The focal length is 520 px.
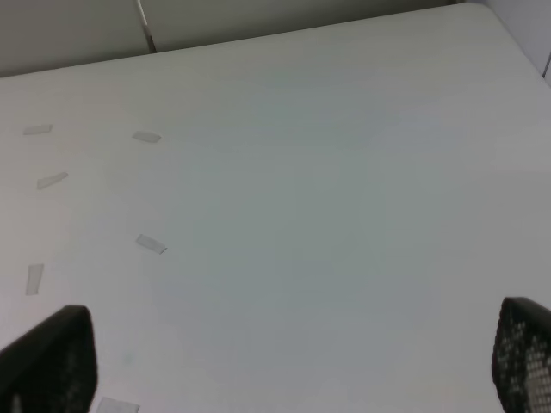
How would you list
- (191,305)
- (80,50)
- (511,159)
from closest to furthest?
(191,305) < (511,159) < (80,50)

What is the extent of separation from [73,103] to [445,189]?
43.8cm

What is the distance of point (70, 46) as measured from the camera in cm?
67.8

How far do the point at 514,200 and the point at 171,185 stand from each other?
322 mm

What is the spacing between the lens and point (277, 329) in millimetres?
412

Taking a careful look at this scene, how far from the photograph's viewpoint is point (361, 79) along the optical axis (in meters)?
0.607

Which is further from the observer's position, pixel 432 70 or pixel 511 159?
pixel 432 70

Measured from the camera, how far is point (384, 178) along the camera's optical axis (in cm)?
50.4

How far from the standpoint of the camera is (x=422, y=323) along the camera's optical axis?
1.324ft

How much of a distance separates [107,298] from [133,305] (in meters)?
0.025

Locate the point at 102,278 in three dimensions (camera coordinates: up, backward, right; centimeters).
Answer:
(-6.2, -46.1, -15.3)

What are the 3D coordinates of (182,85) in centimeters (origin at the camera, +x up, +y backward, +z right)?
(14.7, -63.4, -11.5)

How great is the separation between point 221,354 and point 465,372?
0.586 feet

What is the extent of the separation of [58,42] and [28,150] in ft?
0.564

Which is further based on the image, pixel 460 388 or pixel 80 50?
pixel 80 50

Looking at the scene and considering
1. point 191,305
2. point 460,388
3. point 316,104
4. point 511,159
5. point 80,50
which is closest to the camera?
point 460,388

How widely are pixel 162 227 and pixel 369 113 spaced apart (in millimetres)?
252

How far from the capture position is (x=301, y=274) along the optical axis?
0.442 m

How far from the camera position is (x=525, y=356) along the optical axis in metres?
0.104

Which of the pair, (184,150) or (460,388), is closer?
(460,388)

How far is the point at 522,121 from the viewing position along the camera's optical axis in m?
0.535

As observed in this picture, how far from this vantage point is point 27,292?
0.461m

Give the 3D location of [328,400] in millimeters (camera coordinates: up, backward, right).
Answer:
(-137, -373, 36)
